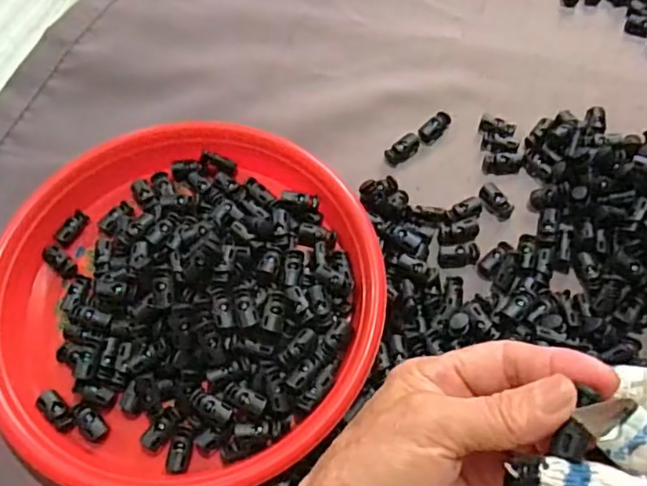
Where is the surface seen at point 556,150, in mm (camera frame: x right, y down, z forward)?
(171, -67, 444)

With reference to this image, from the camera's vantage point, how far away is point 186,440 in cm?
36.2

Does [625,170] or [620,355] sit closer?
[620,355]

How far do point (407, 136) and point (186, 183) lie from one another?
17.1 cm

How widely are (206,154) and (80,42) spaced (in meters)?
0.167

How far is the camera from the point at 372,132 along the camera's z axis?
47.4cm

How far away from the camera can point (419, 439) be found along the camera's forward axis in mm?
204

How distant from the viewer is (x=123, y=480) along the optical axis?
351mm

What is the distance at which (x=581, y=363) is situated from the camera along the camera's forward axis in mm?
216

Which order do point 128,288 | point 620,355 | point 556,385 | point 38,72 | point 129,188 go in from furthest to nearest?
point 38,72, point 129,188, point 128,288, point 620,355, point 556,385

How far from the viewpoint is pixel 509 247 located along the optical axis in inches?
16.55

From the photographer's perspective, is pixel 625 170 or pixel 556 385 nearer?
pixel 556 385

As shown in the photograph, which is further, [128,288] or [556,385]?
[128,288]

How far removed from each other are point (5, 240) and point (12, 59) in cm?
20.0

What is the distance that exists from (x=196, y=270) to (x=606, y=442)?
262mm

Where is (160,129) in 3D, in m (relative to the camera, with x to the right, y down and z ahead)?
(-0.118, -0.081, 0.436)

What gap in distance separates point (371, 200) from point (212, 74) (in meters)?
0.176

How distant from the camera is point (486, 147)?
46.5cm

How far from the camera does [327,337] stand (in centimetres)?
38.0

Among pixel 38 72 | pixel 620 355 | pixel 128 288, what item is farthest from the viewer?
pixel 38 72

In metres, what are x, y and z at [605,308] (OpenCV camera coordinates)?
(0.181, 0.042, 0.386)

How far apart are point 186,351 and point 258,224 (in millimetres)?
100

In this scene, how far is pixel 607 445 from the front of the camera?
0.661 feet
